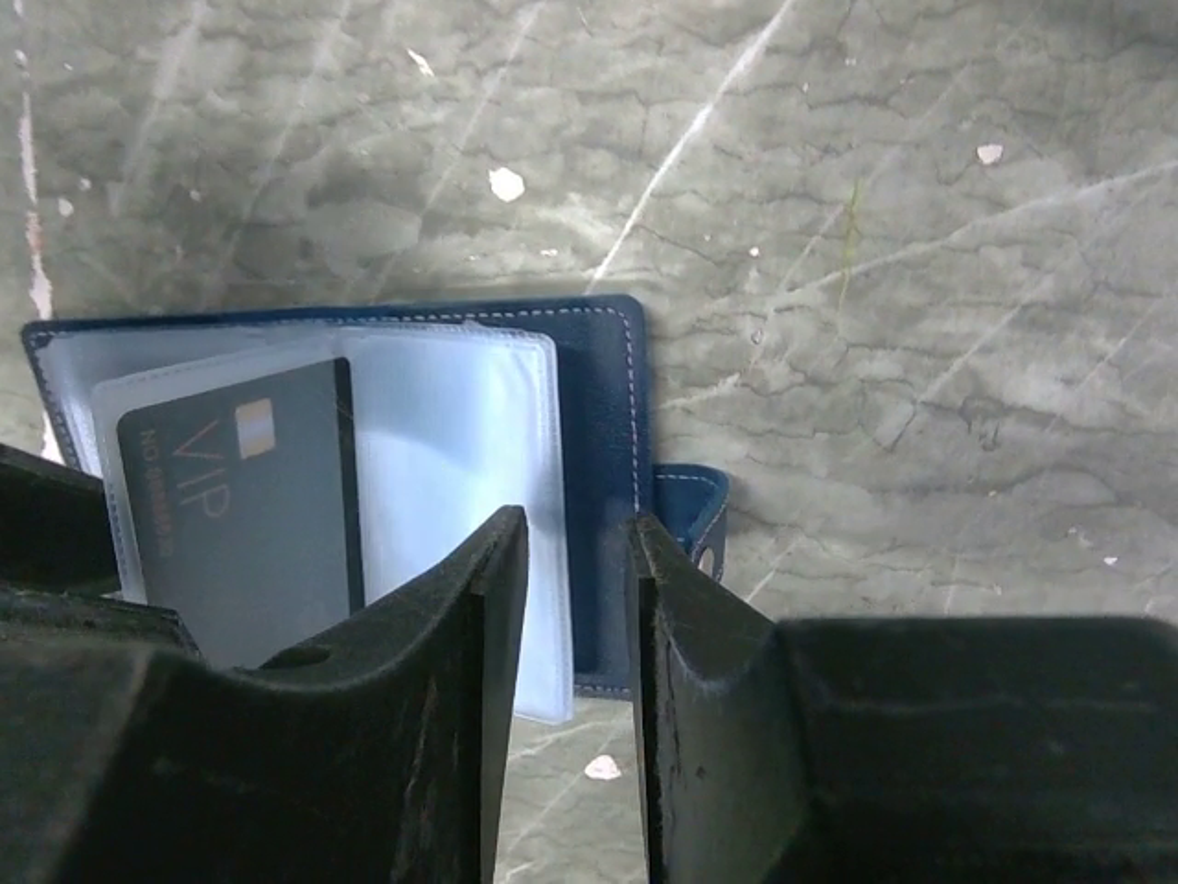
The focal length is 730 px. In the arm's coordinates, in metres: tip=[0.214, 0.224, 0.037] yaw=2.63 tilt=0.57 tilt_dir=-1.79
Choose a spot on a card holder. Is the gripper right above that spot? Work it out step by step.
Card holder: pixel (615, 483)
Where the gripper would land: (607, 478)
Error right in the picture ≈ 0.002 m
Error up in the picture ≈ -0.001 m
Picture right, in the arm's axes = (cos(yaw), sin(yaw)) = (cos(2.63), sin(2.63)) = (-0.872, 0.490)
Picture up, in the arm's axes = (-sin(yaw), cos(yaw)) = (-0.490, -0.872)
Move = error right * picture right + error up * picture up = 0.002 * (-0.872, 0.490) + (-0.001) * (-0.490, -0.872) = (-0.001, 0.002) m
Target = tip + move = (0.214, 0.224) + (-0.001, 0.002) = (0.213, 0.226) m
Length of the move = sqrt((-0.001)^2 + 0.002^2) = 0.002 m
Lined up (within 0.02 m)? 0.002 < 0.02, so yes
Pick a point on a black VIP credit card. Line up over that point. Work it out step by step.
Black VIP credit card: pixel (240, 470)
Where the gripper would land: (607, 478)
Error right in the picture ≈ -0.072 m
Error up in the picture ≈ 0.010 m
Picture right, in the arm's axes = (cos(yaw), sin(yaw)) = (cos(2.63), sin(2.63)) = (-0.872, 0.490)
Picture up, in the arm's axes = (-sin(yaw), cos(yaw)) = (-0.490, -0.872)
Move = error right * picture right + error up * picture up = -0.072 * (-0.872, 0.490) + 0.010 * (-0.490, -0.872) = (0.058, -0.044) m
Target = tip + move = (0.214, 0.224) + (0.058, -0.044) = (0.272, 0.180) m
Length of the move = sqrt(0.058^2 + (-0.044)^2) = 0.073 m
Already lined up (within 0.02 m)? 0.073 >= 0.02, so no
